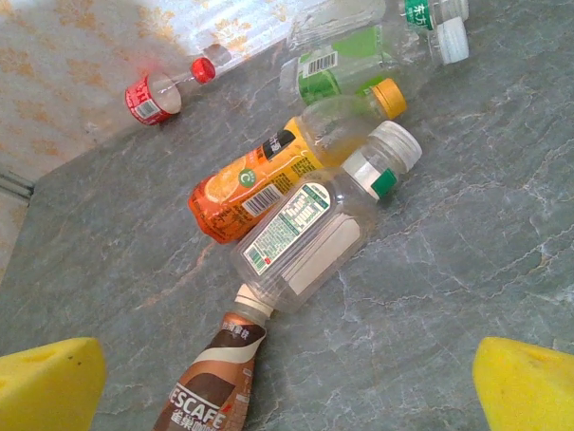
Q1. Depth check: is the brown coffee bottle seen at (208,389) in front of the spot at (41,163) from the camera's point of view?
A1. Yes

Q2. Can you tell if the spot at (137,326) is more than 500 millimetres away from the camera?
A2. No

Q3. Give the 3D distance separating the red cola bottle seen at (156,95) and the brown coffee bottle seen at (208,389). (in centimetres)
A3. They're about 39.2 centimetres apart.

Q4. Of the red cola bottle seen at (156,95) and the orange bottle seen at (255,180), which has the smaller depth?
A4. Going with the orange bottle.

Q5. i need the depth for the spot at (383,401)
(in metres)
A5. Roughly 0.242 metres.

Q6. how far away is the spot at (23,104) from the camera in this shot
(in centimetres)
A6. Around 57.9 centimetres.

